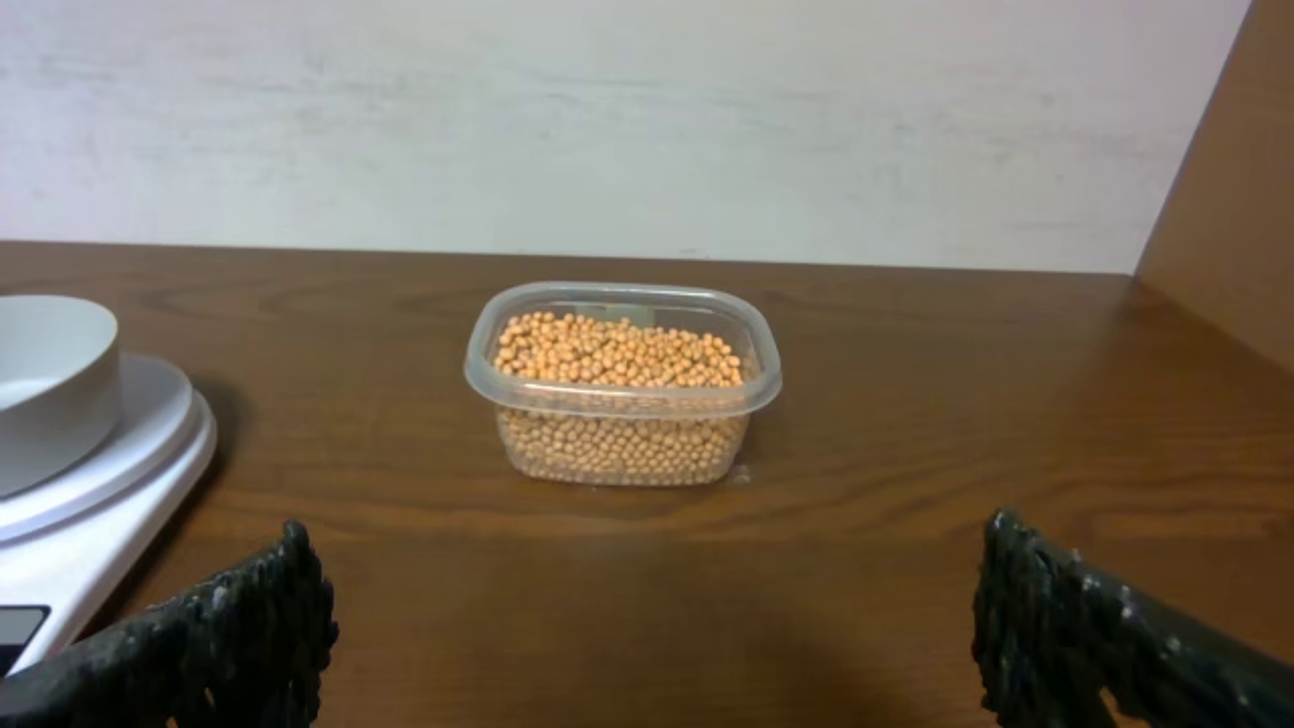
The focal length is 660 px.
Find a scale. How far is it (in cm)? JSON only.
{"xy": [83, 522], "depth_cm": 27.7}
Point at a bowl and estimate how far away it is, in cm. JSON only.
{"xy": [61, 381], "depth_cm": 26.3}
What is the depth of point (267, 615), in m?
0.082
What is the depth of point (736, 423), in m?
0.326
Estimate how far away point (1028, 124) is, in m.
0.589
